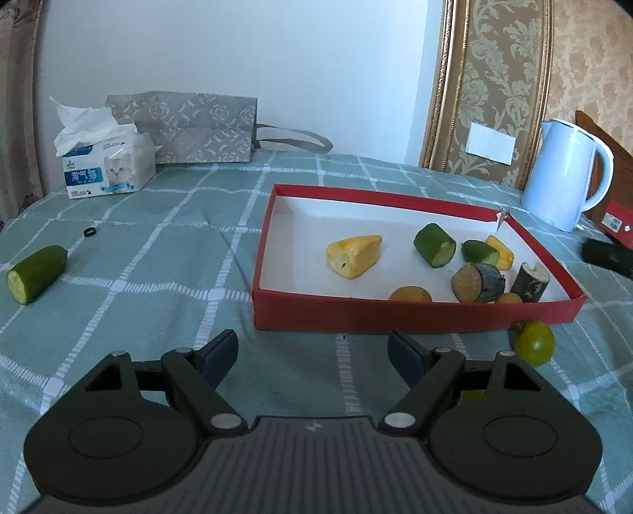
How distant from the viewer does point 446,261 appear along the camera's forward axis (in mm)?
267

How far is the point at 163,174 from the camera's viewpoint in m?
0.423

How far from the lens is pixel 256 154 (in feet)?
1.784

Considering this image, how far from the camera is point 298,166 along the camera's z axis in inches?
19.63

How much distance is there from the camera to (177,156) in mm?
438

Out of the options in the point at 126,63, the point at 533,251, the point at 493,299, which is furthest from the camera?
the point at 126,63

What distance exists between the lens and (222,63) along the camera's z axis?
613 mm

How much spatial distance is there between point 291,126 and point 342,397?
72.4 cm

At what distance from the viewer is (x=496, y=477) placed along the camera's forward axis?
3.5 centimetres

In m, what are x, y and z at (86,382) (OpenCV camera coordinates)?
(-0.069, 0.036, 0.064)

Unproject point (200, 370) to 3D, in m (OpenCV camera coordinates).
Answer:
(-0.041, 0.039, 0.098)

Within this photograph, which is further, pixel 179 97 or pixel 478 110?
pixel 478 110

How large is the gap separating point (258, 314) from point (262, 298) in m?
0.014

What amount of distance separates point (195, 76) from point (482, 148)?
80.3cm

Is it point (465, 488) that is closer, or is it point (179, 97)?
point (465, 488)

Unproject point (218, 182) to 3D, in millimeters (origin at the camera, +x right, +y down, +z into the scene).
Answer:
(-139, -118, 402)

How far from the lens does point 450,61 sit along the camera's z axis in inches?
21.66

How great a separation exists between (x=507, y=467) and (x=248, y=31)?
85.3 centimetres

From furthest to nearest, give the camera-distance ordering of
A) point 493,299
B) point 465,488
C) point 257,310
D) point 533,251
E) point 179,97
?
point 179,97 > point 533,251 > point 493,299 > point 257,310 > point 465,488

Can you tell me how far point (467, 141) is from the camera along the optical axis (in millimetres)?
675

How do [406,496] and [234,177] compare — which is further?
[234,177]

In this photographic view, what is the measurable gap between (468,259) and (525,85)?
29.47 inches

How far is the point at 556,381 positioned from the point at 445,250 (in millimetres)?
157
